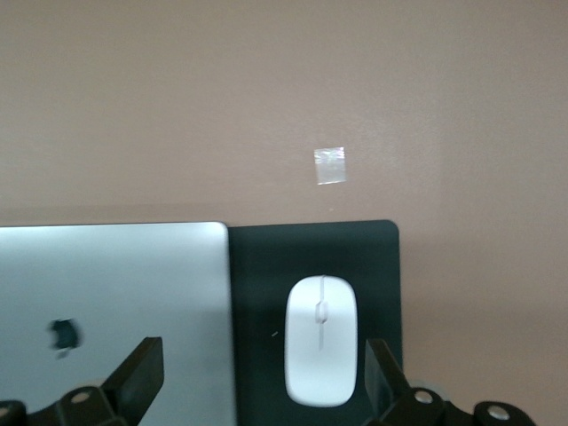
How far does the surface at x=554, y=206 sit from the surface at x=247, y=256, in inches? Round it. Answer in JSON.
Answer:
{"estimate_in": 10}
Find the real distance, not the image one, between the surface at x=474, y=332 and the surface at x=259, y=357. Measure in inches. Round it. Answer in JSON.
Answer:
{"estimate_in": 7}
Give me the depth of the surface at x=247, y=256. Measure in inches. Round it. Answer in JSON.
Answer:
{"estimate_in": 12}
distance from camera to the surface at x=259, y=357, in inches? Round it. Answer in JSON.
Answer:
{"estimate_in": 12}
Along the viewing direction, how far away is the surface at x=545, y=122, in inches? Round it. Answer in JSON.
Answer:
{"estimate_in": 11}
